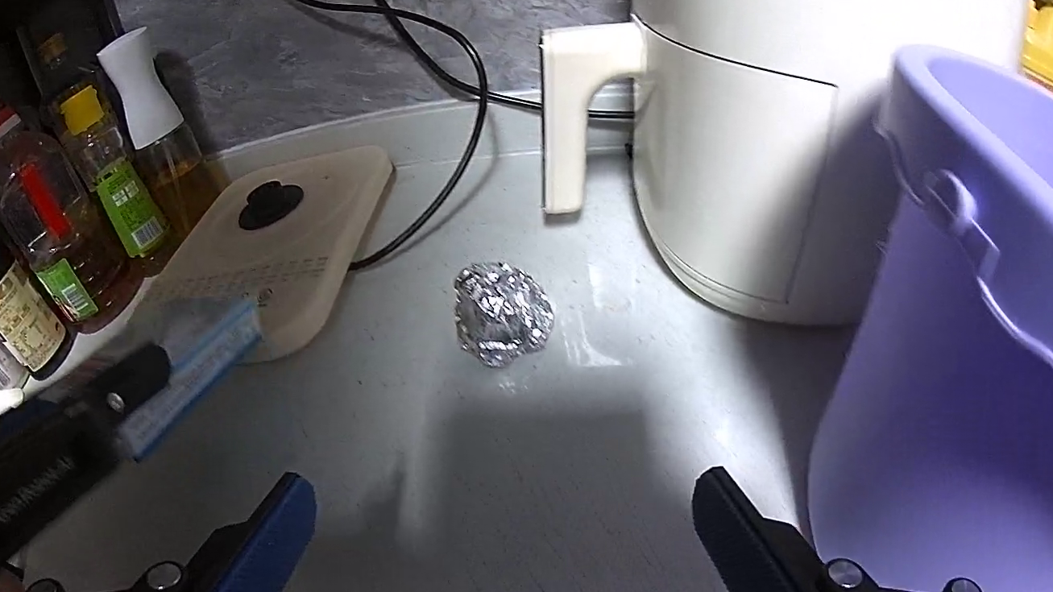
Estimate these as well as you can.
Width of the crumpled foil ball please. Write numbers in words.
five centimetres
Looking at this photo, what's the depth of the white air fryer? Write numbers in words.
thirteen centimetres
